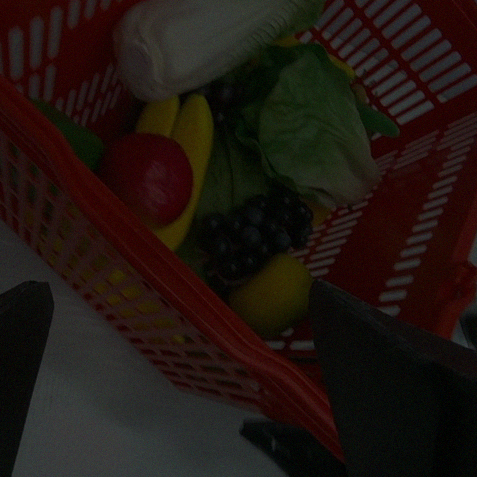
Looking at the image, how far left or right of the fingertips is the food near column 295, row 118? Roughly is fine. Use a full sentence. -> The lateral move that lines the hand up with the food near column 295, row 118 is 91mm right.
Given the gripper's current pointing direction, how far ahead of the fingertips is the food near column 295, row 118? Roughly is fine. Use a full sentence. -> The gripper's remaining advance to be level with the food near column 295, row 118 is 219mm.
